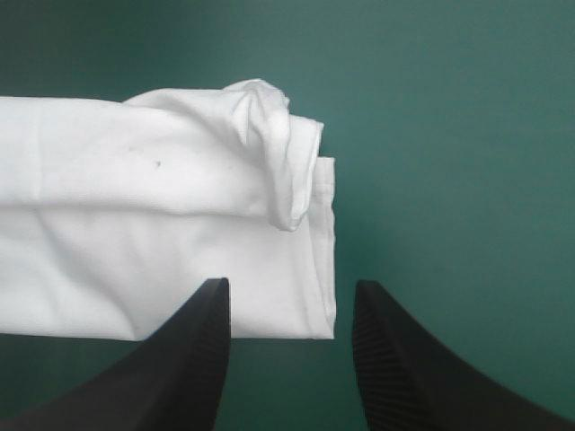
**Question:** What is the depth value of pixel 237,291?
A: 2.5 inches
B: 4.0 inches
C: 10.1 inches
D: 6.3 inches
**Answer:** C

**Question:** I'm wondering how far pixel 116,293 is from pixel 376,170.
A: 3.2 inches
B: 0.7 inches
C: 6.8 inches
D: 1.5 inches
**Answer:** C

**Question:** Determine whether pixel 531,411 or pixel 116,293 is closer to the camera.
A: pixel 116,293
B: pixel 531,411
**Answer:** B

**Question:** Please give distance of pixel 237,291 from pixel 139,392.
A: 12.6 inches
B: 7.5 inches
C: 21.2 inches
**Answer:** B

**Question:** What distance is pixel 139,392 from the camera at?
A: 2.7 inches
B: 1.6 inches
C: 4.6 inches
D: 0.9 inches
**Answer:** A

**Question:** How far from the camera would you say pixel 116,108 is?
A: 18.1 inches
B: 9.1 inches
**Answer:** B

